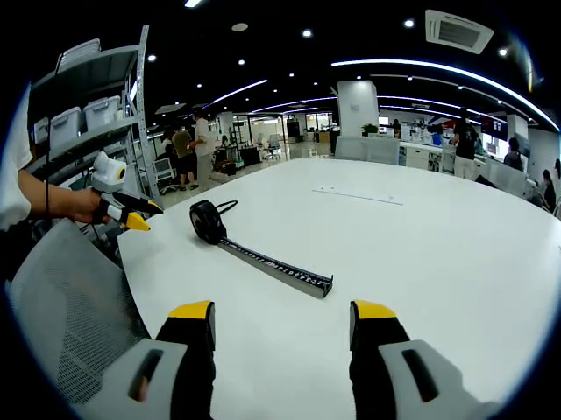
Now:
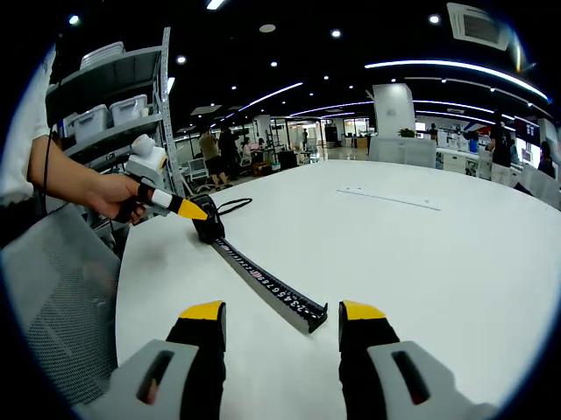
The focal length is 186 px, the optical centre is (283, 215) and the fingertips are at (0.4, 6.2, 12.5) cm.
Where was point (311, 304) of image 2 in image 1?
[320, 278]
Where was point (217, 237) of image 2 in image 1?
[221, 238]
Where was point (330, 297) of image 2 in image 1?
[330, 272]
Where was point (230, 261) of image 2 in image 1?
[242, 257]
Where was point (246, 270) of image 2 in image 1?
[260, 262]
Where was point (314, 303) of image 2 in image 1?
[322, 277]
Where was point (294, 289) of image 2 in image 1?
[305, 270]
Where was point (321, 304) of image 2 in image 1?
[328, 276]
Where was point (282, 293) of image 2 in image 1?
[297, 274]
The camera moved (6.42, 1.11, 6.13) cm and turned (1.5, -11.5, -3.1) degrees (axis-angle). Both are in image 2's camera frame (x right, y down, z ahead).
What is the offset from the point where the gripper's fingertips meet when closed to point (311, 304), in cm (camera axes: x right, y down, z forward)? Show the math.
Match in image 1: (320, 278)
Lens distortion: small
Without the rotation = (320, 278) rotated by (-1.5, 11.5, 3.1) degrees = (358, 291)
Disparity in x = 358 − 311 = 47 px
Pixels from centre = 358 − 283 = 75 px
Depth = (focal length × move right − pixels from centre × move ahead) ÷ disparity = (186 × 6.42 − 75 × 6.13) ÷ 47 = (1194.12 − 459.75) ÷ 47 = 734.37 ÷ 47 = 15.6 cm
Right of the camera ≈ 2.5 cm
Down from the camera ≈ 8.2 cm
From the fingertips = (right, down, depth) − fingertips = (2.5, 8.2, 15.6) − (0.4, 6.2, 12.5) = (2.1, 2.0, 3.1) cm
Is that point where the fingertips would close? no
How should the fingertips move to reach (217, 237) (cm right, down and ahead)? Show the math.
Match in image 1: (221, 238)
Lens distortion: small
Without the rotation = (221, 238) rotated by (-1.5, 11.5, 3.1) degrees = (259, 240)
Disparity in x = 259 − 217 = 42 px
Pixels from centre = 259 − 283 = -24 px
Depth = (focal length × move right − pixels from centre × move ahead) ÷ disparity = (186 × 6.42 − (-24) × 6.13) ÷ 42 = (1194.12 − (-147.12)) ÷ 42 = 1341.24 ÷ 42 = 31.9 cm
Right of the camera ≈ -11.9 cm
Down from the camera ≈ 3.9 cm
From the fingertips = (right, down, depth) − fingertips = (-11.9, 3.9, 31.9) − (0.4, 6.2, 12.5) = (-12.3, -2.3, 19.4) cm
Is that point where the fingertips would close? no
